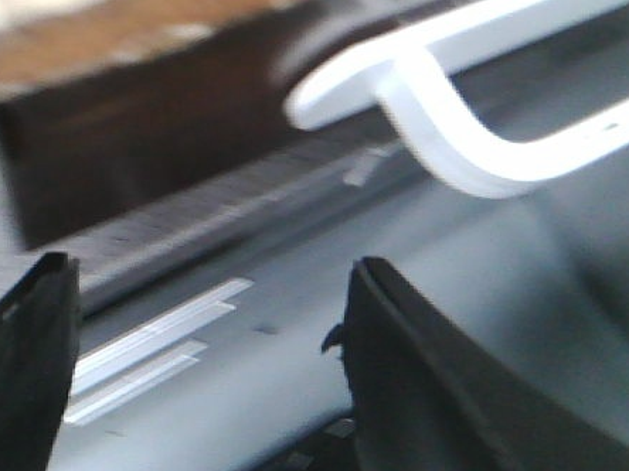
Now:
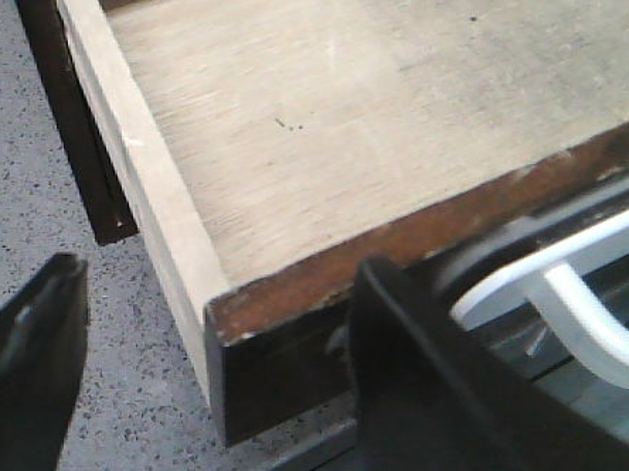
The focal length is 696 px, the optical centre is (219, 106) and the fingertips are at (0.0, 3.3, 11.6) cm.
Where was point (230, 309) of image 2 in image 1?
out of view
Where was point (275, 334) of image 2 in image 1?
[68, 94]
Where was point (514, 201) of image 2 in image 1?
out of view
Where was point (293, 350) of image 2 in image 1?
[99, 125]
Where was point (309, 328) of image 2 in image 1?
[115, 93]
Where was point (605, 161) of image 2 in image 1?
out of view
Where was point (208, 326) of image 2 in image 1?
out of view
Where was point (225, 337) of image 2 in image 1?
out of view
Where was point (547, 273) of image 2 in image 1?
[402, 64]
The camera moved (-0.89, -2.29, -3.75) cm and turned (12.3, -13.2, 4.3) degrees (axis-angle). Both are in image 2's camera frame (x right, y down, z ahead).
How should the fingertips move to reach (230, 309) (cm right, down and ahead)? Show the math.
In image 1: out of view, so can't triangulate
Estimated depth ≈ 12.5 cm
Right of the camera = (x − centre x) × depth / focal length = (230 − 219) × 12.5 / 696 = 0.2 cm
Down from the camera = (y − centre y) × depth / focal length = (309 − 106) × 12.5 / 696 = 3.6 cm
Offset = (right, down, depth) − fingertips = (0.2, 3.6, 12.5) − (0.0, 3.3, 11.6) = (0.2, 0.3, 0.9) cm
Between the fingers? maybe
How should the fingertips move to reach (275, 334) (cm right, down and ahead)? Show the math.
In image 1: (68, 94)
Lens distortion: small
Without the rotation = (68, 94) rotated by (-12.3, 13.2, -4.3) degrees = (235, 250)
Disparity in y = 250 − 334 = -84 px
Pixels from centre = 250 − 106 = 144 px
Depth = (focal length × move down − pixels from centre × move ahead) / disparity = (696 × (-2.29) − 144 × (-3.75)) / (-84) = (-1593.84 − (-540)) / (-84) = -1053.84 / (-84) = 12.5 cm
Right of the camera = (x − centre x) × depth / focal length = (275 − 219) × 12.5 / 696 = 1.0 cm
Down from the camera = (y − centre y) × depth / focal length = (334 − 106) × 12.5 / 696 = 4.1 cm
Offset = (right, down, depth) − fingertips = (1.0, 4.1, 12.5) − (0.0, 3.3, 11.6) = (1.0, 0.8, 0.9) cm
Between the fingers? maybe
